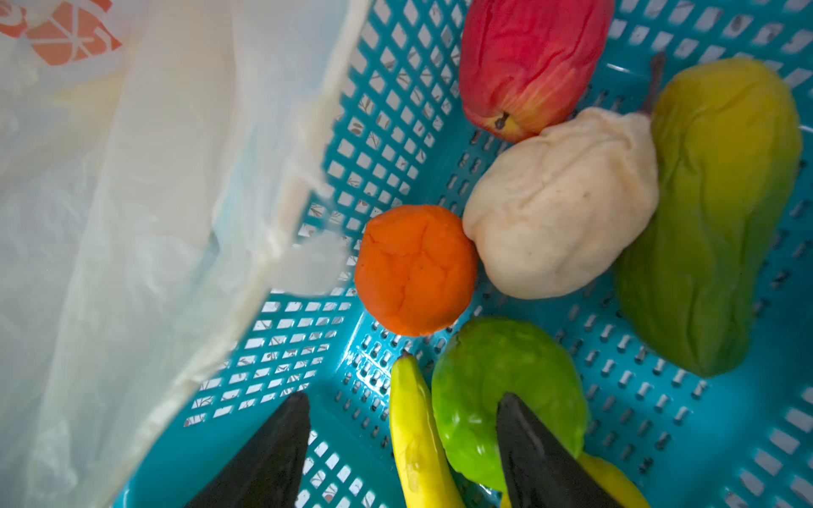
Operator: Distance check: which is farther from the gripper's fingertips, the bumpy green fruit at <501, 355> or the teal basket at <712, 443>?
Robot: The teal basket.
Operator: Pick the orange at <416, 269> as your reference: is the teal basket at <712, 443> to the left or to the right in the frame?
Robot: Right.
Operator: Looking at this image, if the gripper moves 5.1 inches forward, will the fingertips stop short of the orange at <416, 269>? True or false?
Robot: False.
